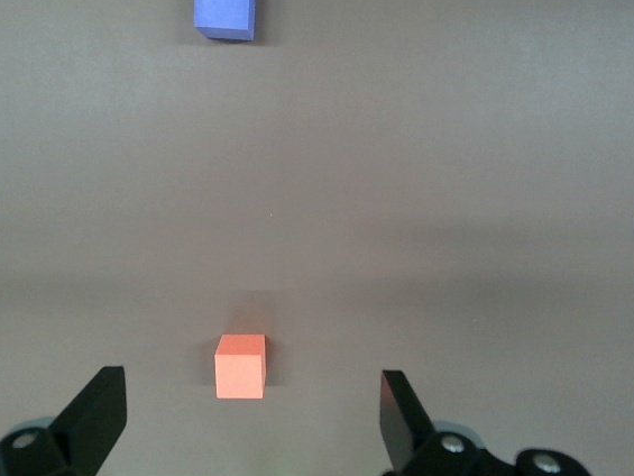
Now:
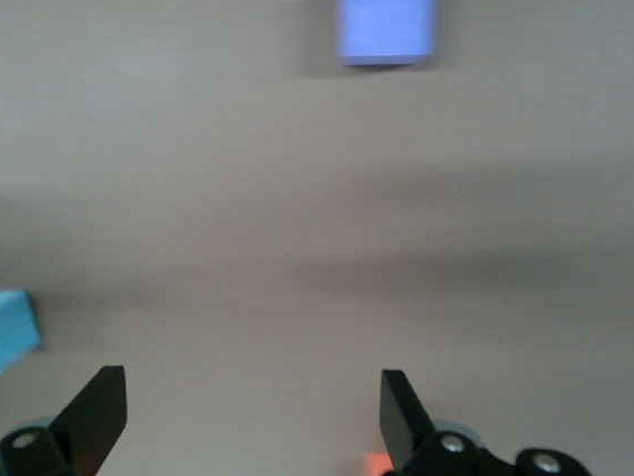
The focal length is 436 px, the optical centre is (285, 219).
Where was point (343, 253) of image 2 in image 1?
[204, 173]
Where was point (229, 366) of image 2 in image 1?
[118, 261]
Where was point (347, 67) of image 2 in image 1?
[207, 39]
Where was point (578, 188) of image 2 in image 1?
[362, 134]
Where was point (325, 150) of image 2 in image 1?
[192, 97]
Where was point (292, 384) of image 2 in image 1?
[165, 276]
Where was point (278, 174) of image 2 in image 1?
[158, 112]
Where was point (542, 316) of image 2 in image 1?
[342, 226]
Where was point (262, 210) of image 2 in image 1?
[145, 139]
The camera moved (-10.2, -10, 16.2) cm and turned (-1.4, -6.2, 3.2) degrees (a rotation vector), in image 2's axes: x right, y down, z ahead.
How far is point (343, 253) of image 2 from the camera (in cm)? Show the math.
Match in image 1: (204, 173)
Lens distortion: small
Without the rotation = (204, 173) rotated by (1.4, 6.2, -3.2) degrees = (249, 166)
Shift in x = 249 − 343 = -94 px
Pixels from centre = 249 − 285 = -36 px
Depth = (focal length × move right − pixels from centre × move ahead) ÷ shift = (436 × (-10.2) − (-36) × 16.2) ÷ (-94) = (-4447.2 − (-583.2)) ÷ (-94) = -3864 ÷ (-94) = 41.1 cm
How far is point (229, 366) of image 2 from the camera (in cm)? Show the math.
Match in image 1: (118, 261)
Lens distortion: small
Without the rotation = (118, 261) rotated by (1.4, 6.2, -3.2) degrees = (173, 257)
Shift in y = 257 − 366 = -109 px
Pixels from centre = 257 − 219 = 38 px
Depth = (focal length × move down − pixels from centre × move ahead) ÷ shift = (436 × (-10) − 38 × 16.2) ÷ (-109) = (-4360 − 615.6) ÷ (-109) = -4975.6 ÷ (-109) = 45.6 cm
